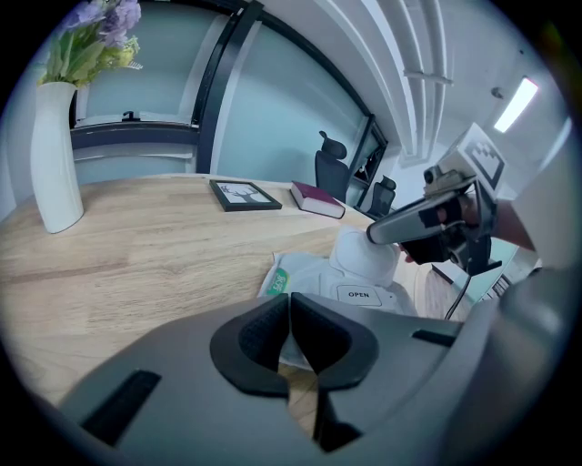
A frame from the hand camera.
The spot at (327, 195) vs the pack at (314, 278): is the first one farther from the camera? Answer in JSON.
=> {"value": true}
